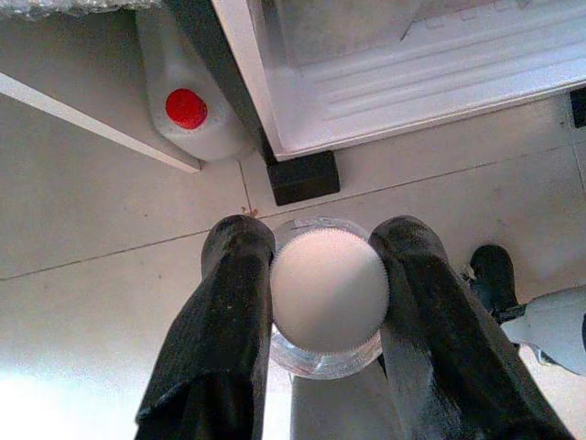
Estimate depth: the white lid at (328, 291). That's 83 mm.
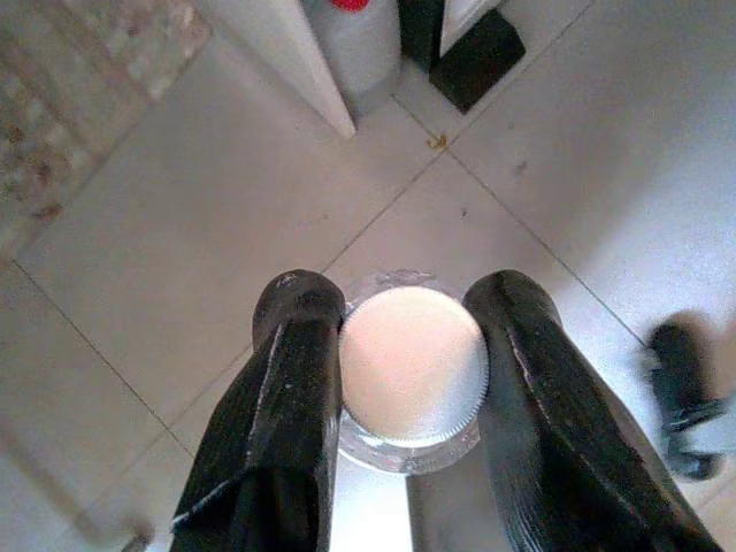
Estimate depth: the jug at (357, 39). That's 434 mm.
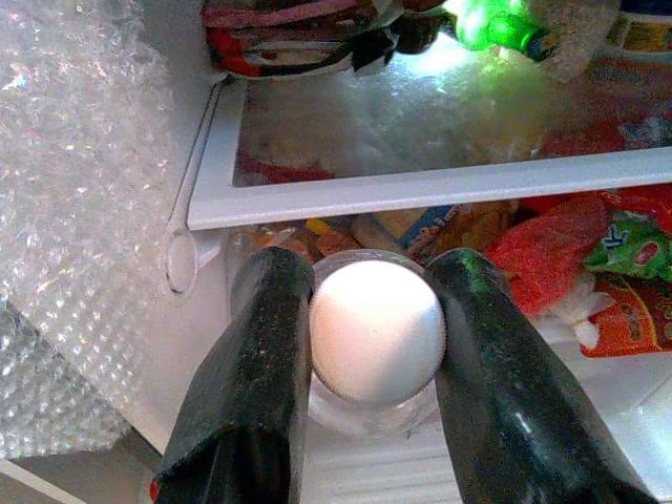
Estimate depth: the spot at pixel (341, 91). That's 466 mm.
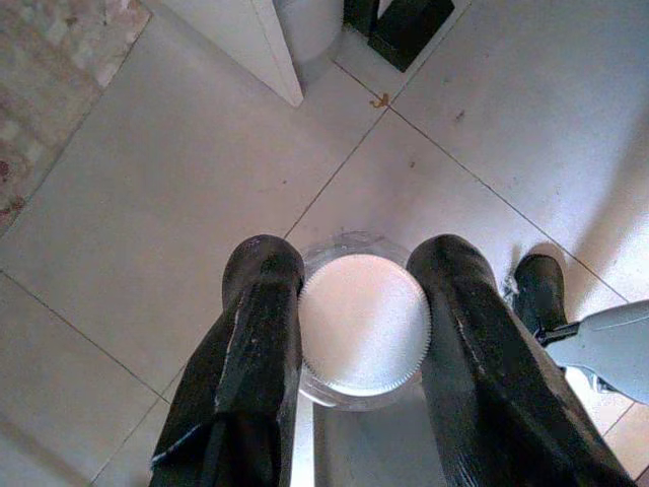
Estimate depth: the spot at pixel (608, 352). That's 378 mm.
